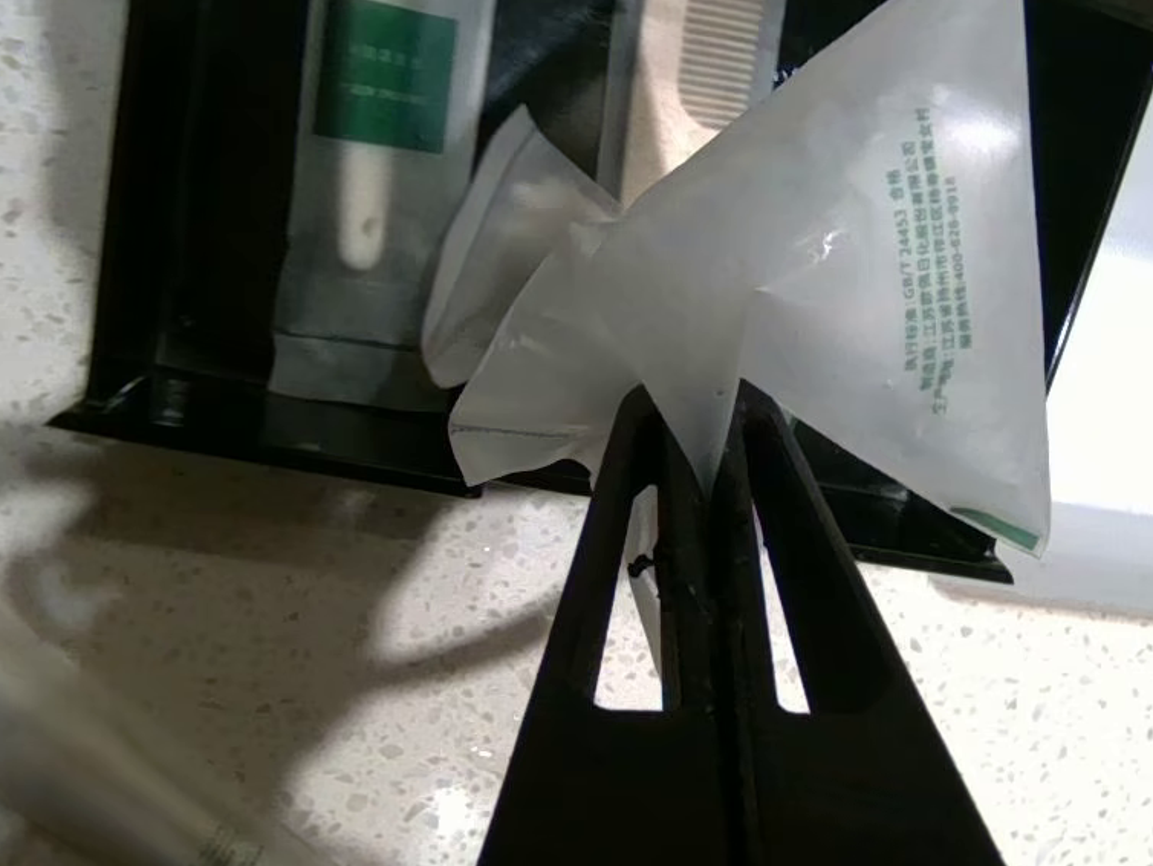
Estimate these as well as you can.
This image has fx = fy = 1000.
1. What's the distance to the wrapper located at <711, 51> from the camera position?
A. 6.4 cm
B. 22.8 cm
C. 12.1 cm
B. 22.8 cm
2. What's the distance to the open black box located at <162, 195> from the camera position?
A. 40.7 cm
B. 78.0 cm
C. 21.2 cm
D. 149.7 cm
C. 21.2 cm
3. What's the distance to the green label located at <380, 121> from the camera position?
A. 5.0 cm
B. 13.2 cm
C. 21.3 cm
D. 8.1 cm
C. 21.3 cm
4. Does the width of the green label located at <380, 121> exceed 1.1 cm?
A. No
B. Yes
B. Yes
